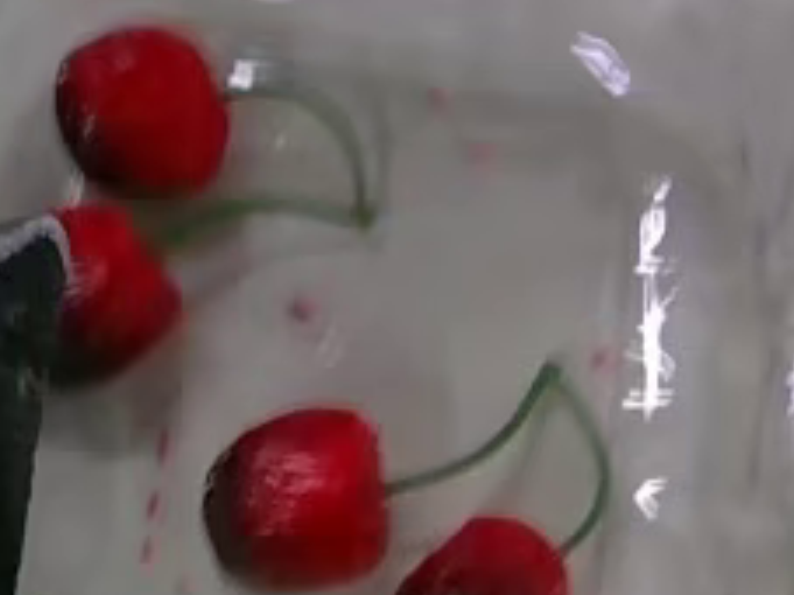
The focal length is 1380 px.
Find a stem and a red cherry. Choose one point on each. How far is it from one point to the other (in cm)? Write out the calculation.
Stem: at (309, 99), depth ~ 26.3 cm
Red cherry: at (138, 92), depth ~ 23.9 cm
Difference in the image plane ~ 2.8 cm
Depth difference = 26.3 - 23.9 = 2.4 cm
Distance = sqrt(difference in the image plane**2 + depth difference**2) = sqrt(2.8**2 + 2.4**2) = 3.7 cm
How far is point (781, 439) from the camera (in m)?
0.231
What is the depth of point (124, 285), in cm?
23.1
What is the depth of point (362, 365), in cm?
24.1
